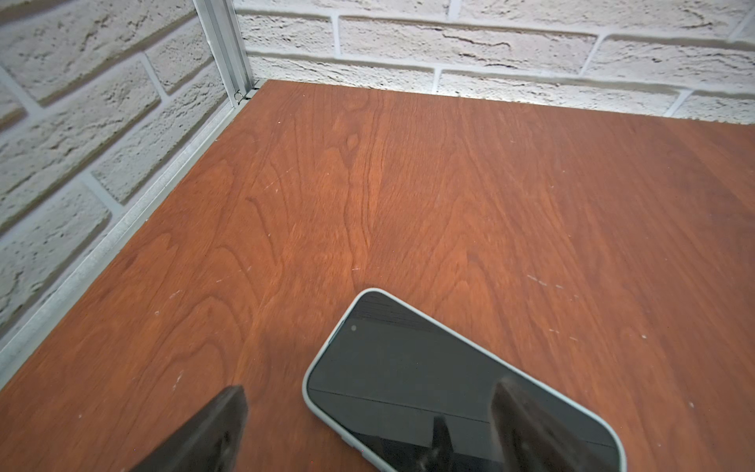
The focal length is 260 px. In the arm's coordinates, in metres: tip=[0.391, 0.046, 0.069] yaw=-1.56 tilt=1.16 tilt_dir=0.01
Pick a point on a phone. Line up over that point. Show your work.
Phone: pixel (418, 397)
Where the gripper would land: (371, 414)
Gap right in the picture ≈ 0.024 m
Gap up in the picture ≈ 0.008 m
Picture right, in the arm's axes = (cos(yaw), sin(yaw)) = (cos(-1.56), sin(-1.56)) = (0.011, -1.000)
Picture up, in the arm's axes = (-sin(yaw), cos(yaw)) = (1.000, 0.011)
Move = gap right × picture right + gap up × picture up = 0.024 × (0.011, -1.000) + 0.008 × (1.000, 0.011) = (0.008, -0.024) m
Goal = tip + move = (0.391, 0.046) + (0.008, -0.024) = (0.399, 0.022) m
Length of the move = √(0.008² + (-0.024)²) = 0.025 m
Lined up before moving (within 0.02 m)? 0.025 ≥ 0.02, so no
